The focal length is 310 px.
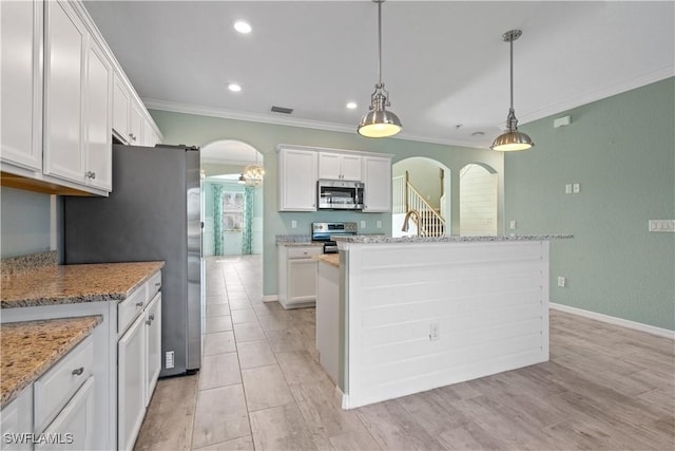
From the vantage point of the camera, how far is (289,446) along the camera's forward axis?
1.68m

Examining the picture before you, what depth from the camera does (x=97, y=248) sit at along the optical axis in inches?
85.7

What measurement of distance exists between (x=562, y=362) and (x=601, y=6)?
9.45 ft

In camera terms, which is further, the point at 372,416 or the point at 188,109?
the point at 188,109

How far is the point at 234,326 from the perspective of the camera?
3566 millimetres

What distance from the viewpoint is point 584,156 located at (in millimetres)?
3984

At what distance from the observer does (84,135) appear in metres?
1.79

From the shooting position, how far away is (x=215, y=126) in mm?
4473

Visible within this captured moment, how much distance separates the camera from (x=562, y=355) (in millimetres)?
2824

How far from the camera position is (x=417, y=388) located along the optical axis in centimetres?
221

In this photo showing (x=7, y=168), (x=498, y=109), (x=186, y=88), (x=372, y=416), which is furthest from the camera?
(x=498, y=109)

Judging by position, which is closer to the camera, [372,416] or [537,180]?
[372,416]

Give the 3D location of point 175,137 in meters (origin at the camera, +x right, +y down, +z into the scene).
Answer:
(-2.27, -1.23, 4.29)

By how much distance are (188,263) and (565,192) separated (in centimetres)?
473

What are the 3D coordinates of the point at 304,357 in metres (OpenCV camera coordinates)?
(-0.30, 1.19, 2.77)

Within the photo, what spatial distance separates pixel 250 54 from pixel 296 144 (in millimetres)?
1968

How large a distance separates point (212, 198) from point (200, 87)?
7253 mm

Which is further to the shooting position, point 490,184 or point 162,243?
point 490,184

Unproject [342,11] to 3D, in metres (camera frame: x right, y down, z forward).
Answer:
(0.04, -1.66, 2.38)

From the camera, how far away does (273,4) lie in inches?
91.0

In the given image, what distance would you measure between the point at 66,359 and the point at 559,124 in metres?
5.43

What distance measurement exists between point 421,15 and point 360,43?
60 centimetres

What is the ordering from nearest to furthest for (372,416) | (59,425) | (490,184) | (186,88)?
(59,425) → (372,416) → (186,88) → (490,184)
